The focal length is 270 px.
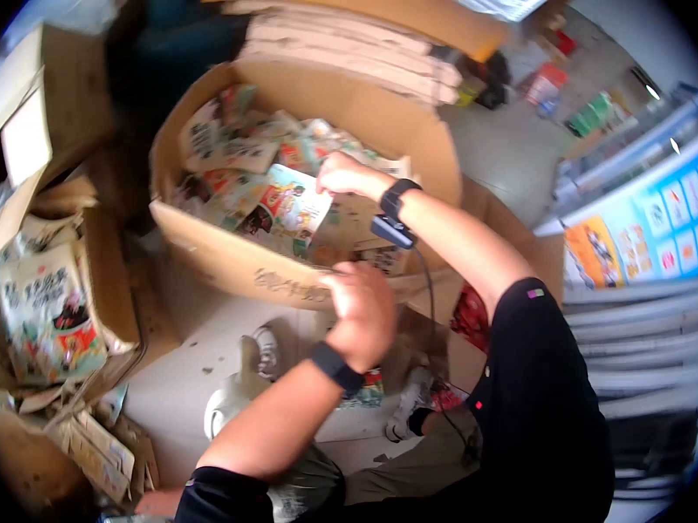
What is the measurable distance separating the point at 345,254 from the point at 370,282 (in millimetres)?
358

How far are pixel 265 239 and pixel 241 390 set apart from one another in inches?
12.81

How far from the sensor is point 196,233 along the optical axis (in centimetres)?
36.7

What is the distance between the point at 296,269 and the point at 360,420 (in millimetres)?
643

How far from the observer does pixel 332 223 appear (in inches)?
26.38

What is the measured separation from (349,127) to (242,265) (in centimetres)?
55.3

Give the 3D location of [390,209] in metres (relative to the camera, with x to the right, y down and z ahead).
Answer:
(0.054, -0.068, 0.347)

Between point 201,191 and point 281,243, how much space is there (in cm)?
24.3

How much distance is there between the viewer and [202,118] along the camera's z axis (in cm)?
48.6

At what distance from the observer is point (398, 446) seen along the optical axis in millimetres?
749

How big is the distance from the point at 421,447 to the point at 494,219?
711mm

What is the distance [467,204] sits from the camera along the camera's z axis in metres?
0.82

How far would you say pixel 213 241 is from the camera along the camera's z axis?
377 mm

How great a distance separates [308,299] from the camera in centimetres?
51.5

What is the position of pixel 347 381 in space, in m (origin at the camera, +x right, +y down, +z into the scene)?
(-0.001, 0.112, 0.233)

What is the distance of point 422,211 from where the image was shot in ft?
1.02

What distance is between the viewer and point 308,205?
1.604 feet

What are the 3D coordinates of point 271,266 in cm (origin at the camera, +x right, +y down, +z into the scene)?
(-12.3, 0.8, 41.5)
